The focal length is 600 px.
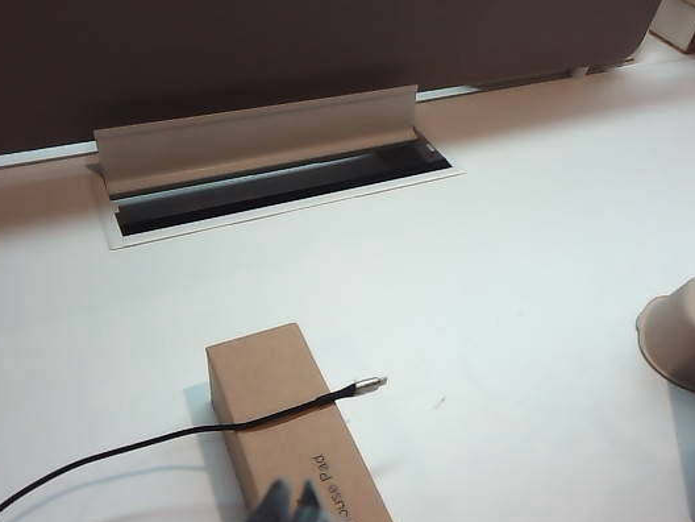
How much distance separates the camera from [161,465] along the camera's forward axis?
0.412 meters

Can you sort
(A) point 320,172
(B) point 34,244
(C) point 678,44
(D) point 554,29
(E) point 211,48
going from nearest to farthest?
(B) point 34,244 → (E) point 211,48 → (A) point 320,172 → (D) point 554,29 → (C) point 678,44

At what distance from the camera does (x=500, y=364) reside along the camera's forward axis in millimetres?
505

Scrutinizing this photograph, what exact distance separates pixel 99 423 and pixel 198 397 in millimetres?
70

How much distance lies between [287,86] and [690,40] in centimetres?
74.4

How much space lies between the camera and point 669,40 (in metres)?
1.044

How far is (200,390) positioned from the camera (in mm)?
457

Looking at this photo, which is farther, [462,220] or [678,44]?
[678,44]

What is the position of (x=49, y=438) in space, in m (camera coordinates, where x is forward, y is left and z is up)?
(0.418, 0.207, -0.123)

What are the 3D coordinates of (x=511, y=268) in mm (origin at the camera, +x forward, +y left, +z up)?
(593, -163, -7)

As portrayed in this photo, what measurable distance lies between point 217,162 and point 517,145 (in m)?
0.374

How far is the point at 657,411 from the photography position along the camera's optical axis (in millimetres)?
487

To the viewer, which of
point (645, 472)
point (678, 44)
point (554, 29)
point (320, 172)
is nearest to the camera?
point (645, 472)

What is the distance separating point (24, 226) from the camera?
56.4cm

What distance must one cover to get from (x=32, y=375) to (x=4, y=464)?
7.2cm

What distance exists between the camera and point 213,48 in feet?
2.016

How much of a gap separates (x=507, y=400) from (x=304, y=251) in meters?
0.232

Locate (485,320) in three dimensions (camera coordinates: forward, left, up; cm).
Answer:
(53.8, -12.4, -5.4)

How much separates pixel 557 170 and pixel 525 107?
14.8cm

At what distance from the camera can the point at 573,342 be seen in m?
0.532

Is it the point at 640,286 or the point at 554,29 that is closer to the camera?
the point at 640,286

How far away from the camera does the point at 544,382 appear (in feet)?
1.626

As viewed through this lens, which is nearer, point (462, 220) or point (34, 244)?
point (34, 244)
